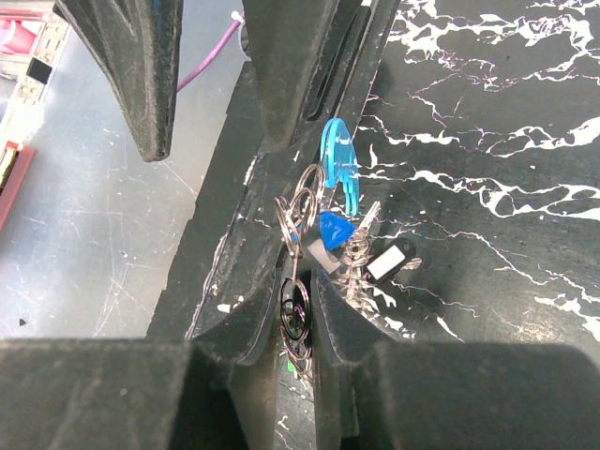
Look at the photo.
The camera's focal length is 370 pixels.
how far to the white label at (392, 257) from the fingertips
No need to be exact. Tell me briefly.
From the fingertips, the distance to the white label at (392, 257) comes to 17 cm.
